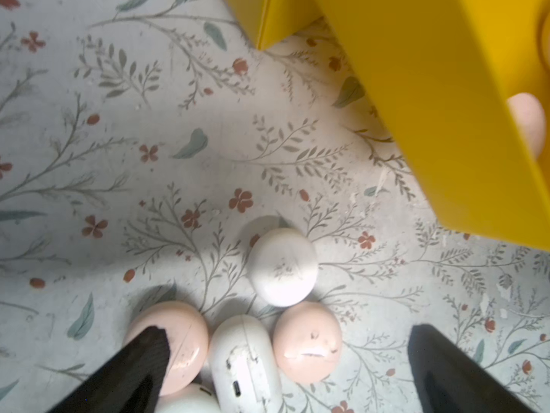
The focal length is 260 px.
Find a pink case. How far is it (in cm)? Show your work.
Location: (309, 341)
Endpoints: (273, 351), (341, 333)
Size in the image = √((341 − 273)² + (351 − 333)²) = 70 px
Actual size ≈ 4.8 cm
Distance = focal length × actual size ÷ size in the image = 260 × 4.8 ÷ 70 = 17.8 cm
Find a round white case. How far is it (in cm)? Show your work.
Location: (281, 267)
Endpoints: (261, 297), (305, 237)
Size in the image = √((305 − 261)² + (297 − 237)²) = 74 px
Actual size ≈ 4.7 cm
Distance = focal length × actual size ÷ size in the image = 260 × 4.7 ÷ 74 = 16.5 cm
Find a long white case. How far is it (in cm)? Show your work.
Location: (244, 364)
Endpoints: (212, 378), (275, 363)
Size in the image = √((275 − 212)² + (378 − 363)²) = 65 px
Actual size ≈ 3.8 cm
Distance = focal length × actual size ÷ size in the image = 260 × 3.8 ÷ 65 = 15.2 cm
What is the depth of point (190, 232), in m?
0.175
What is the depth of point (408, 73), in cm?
10.7
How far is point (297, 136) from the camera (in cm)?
19.8
